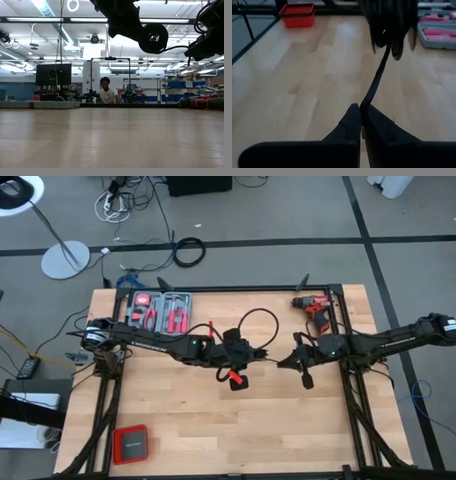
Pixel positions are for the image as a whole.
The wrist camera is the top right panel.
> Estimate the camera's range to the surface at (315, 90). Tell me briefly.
It's 12.5 inches away.
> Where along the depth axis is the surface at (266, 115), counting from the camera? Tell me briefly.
Looks like 10.9 inches.
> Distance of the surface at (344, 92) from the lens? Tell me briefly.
Roughly 12.3 inches from the viewpoint.
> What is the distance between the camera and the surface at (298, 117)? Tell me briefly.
About 10.7 inches from the camera.
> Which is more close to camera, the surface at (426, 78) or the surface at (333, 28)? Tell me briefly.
The surface at (426, 78) is nearer the lens.
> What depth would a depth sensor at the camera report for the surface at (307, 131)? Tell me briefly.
Around 9.9 inches.
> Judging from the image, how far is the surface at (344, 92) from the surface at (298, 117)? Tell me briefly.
Best guess: 4.0 inches.
